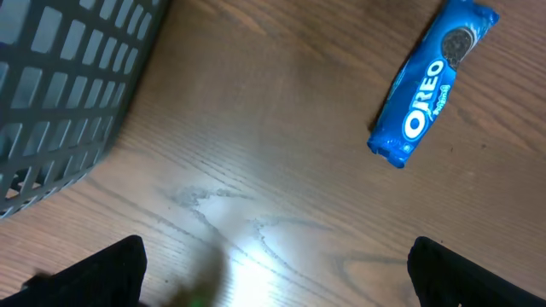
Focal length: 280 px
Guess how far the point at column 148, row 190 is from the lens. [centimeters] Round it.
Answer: 34
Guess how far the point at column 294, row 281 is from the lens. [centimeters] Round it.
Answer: 36
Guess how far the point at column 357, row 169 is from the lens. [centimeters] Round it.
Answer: 34
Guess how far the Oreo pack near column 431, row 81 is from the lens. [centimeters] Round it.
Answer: 29
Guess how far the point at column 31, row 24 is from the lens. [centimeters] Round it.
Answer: 15
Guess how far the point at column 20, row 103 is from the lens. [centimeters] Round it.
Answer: 16
